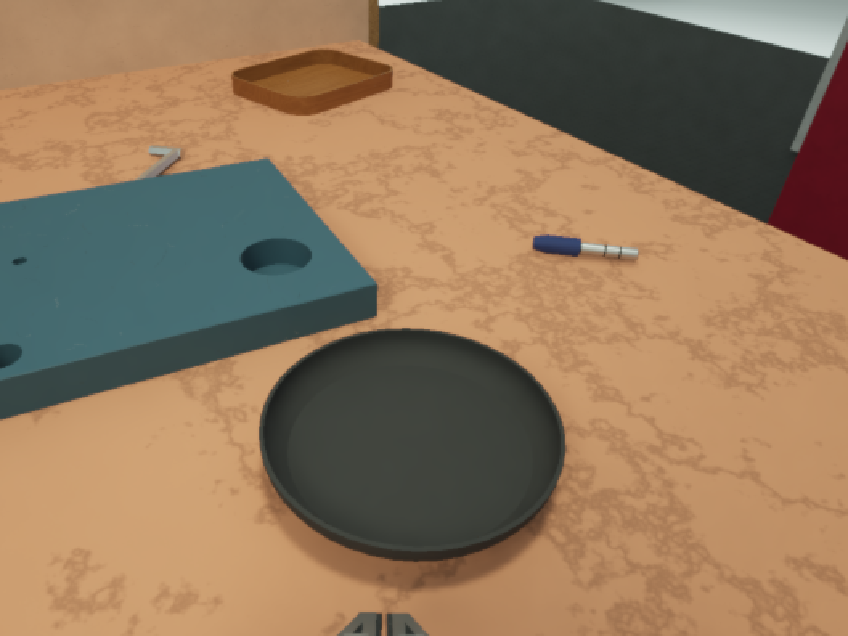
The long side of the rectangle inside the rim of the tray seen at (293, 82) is 0.116 meters.
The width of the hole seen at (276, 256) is 0.033 meters.
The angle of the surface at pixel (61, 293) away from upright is 90 deg.
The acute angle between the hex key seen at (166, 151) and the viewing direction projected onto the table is 8 deg.
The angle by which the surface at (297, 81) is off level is 0 deg.
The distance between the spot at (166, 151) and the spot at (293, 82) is 0.178 meters.
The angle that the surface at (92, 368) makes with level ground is 90 deg.
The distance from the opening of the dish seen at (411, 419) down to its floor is 0.013 meters.
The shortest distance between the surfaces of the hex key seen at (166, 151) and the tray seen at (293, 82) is 0.105 meters.
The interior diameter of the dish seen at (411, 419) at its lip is 0.102 meters.
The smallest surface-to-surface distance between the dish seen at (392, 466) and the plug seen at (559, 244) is 0.107 meters.
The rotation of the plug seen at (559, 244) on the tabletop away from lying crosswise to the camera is 9 deg.
